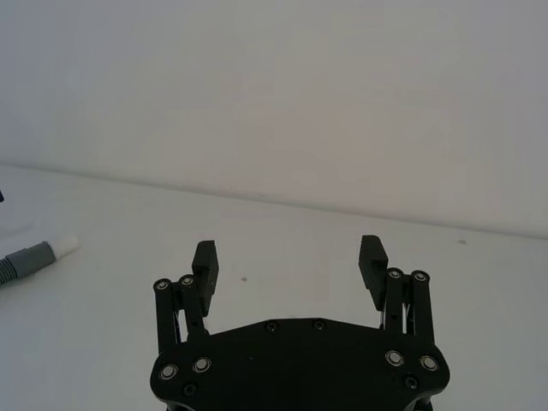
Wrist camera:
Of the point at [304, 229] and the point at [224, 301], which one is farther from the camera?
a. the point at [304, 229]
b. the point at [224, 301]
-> a. the point at [304, 229]
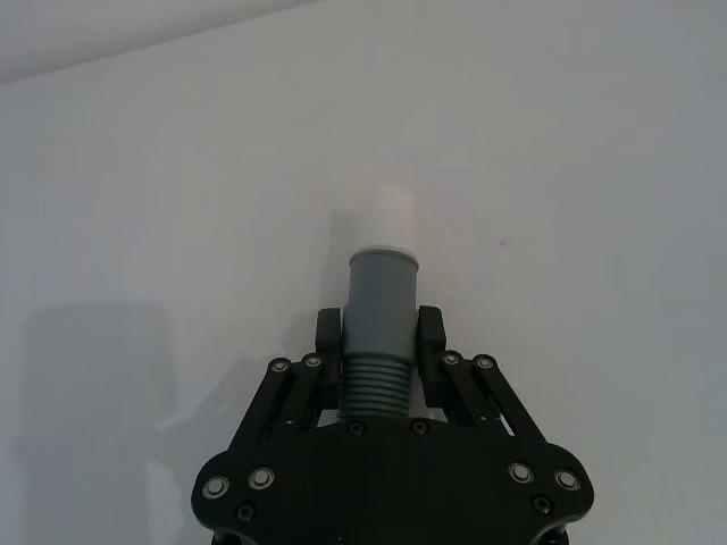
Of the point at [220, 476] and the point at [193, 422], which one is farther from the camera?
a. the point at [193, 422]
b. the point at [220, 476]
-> a. the point at [193, 422]
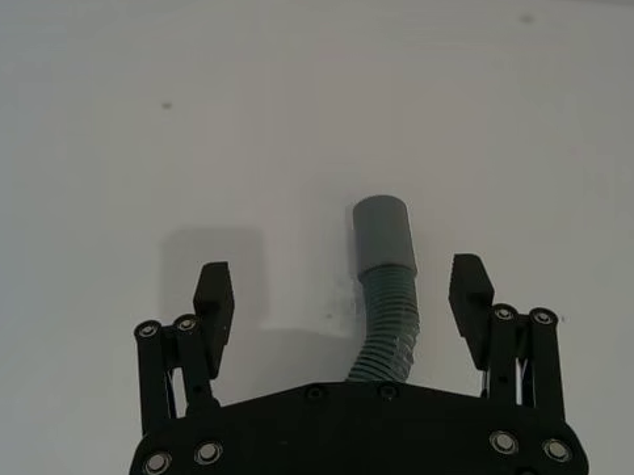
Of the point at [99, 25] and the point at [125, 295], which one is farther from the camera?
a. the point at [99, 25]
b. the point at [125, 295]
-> a. the point at [99, 25]
